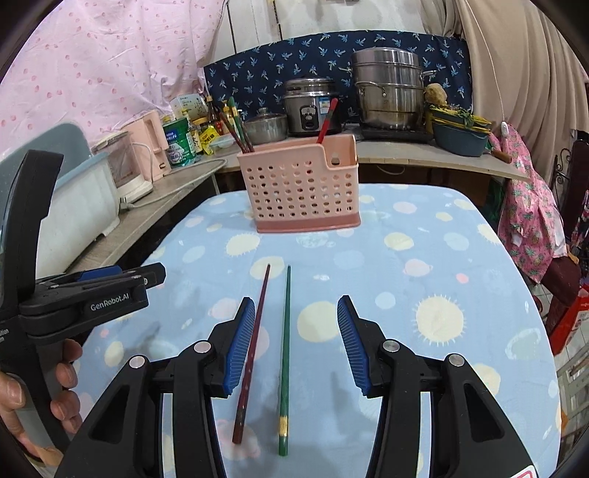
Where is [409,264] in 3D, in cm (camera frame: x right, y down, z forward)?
(15.6, 2.5, 28.6)

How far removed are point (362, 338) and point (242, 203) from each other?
0.49m

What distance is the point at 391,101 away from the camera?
2.047 ft

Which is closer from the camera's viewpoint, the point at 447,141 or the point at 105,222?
the point at 105,222

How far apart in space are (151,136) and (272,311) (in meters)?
0.72

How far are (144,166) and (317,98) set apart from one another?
69.5cm

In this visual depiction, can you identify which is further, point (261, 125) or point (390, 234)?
point (261, 125)

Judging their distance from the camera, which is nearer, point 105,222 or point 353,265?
point 353,265

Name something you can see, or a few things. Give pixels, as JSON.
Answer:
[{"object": "dark red chopstick", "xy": [253, 345]}]

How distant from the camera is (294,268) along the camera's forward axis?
1.049 feet

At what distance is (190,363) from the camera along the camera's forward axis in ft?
0.21

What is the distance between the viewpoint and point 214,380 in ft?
0.21

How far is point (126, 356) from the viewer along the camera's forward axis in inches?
8.79

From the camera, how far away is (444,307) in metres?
0.22

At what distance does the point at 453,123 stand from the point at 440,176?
19.9cm

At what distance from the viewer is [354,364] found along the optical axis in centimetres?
8.1

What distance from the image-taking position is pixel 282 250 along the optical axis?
35.8 centimetres

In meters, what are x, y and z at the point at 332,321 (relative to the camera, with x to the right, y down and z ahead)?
(0.040, 0.082, 0.242)
